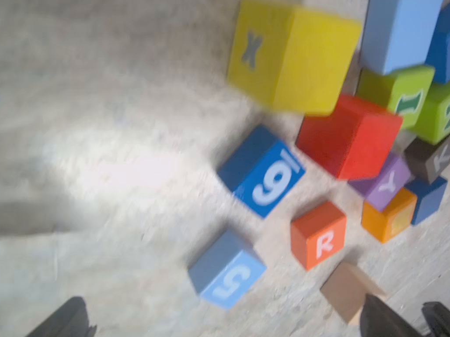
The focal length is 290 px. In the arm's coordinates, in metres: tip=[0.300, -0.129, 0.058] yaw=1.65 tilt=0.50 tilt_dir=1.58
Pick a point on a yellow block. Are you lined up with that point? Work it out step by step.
Yellow block: pixel (385, 223)
Going straight down, the gripper lands at: (177, 216)
Error right in the picture ~ 0.131 m
Error up in the picture ~ -0.045 m
Picture right, in the arm's axes = (cos(yaw), sin(yaw)) = (cos(1.65), sin(1.65)) = (-0.079, 0.997)
Picture up, in the arm's axes = (-sin(yaw), cos(yaw)) = (-0.997, -0.079)
Move = error right * picture right + error up * picture up = 0.131 * (-0.079, 0.997) + (-0.045) * (-0.997, -0.079) = (0.035, 0.134) m
New position = tip + move = (0.300, -0.129) + (0.035, 0.134) = (0.335, 0.005) m
Length of the move = sqrt(0.035**2 + 0.134**2) = 0.138 m
Lined up (within 0.02 m)? 0.138 >= 0.02, so no
